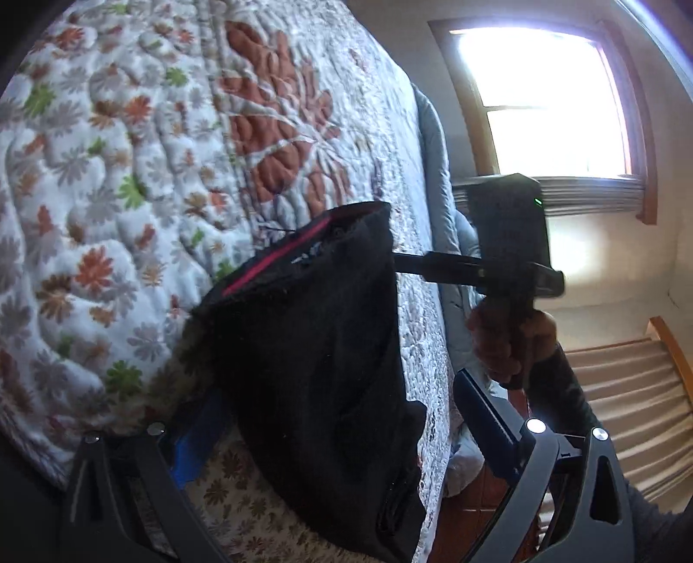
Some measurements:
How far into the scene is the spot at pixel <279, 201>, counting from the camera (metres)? Somewhere near 0.147 metres.
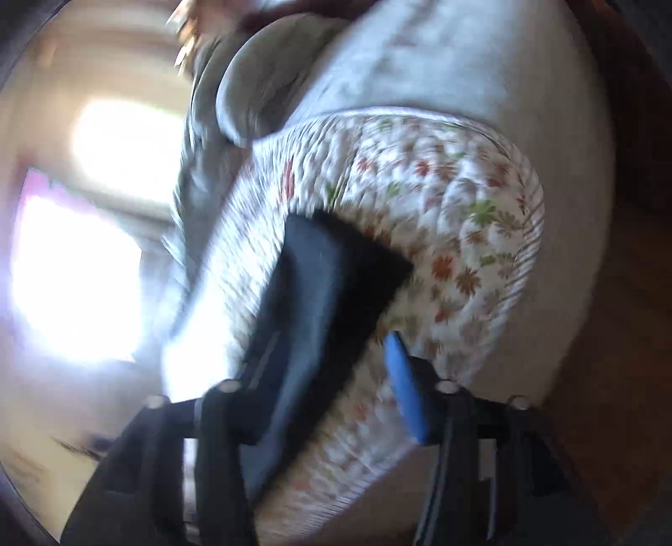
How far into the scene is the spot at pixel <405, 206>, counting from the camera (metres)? Somewhere near 0.165 metres.
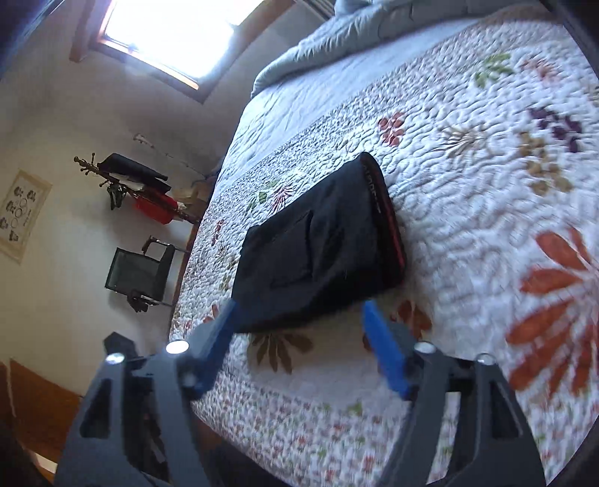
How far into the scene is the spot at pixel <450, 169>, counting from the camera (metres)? Somewhere near 0.252 metres.
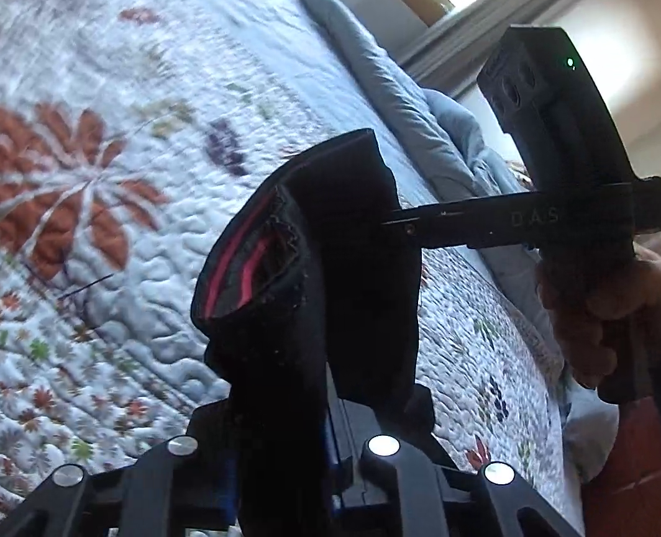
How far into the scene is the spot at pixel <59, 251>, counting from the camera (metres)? Somewhere near 0.204 metres.
